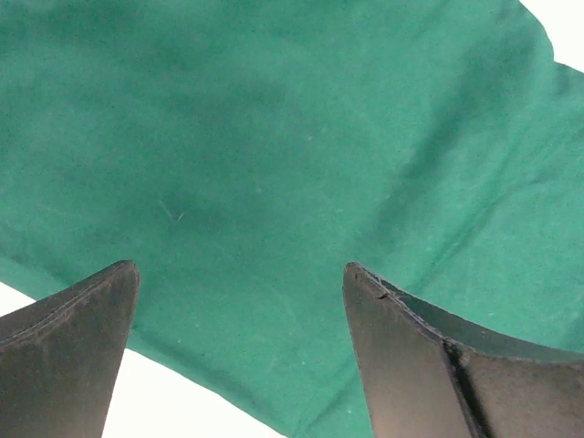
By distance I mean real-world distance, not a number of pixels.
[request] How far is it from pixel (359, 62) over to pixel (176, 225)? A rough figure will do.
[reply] 138 millimetres
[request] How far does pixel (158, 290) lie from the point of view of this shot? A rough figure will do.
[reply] 229 millimetres
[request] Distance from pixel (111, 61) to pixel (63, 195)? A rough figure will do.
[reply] 75 millimetres
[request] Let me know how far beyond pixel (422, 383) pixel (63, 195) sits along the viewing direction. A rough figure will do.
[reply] 120 millimetres
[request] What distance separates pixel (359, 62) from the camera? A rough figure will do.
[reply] 226 millimetres
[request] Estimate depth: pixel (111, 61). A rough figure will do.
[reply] 192 millimetres
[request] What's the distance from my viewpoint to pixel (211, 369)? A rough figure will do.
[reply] 251 millimetres
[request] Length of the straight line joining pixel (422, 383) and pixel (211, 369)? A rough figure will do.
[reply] 198 millimetres
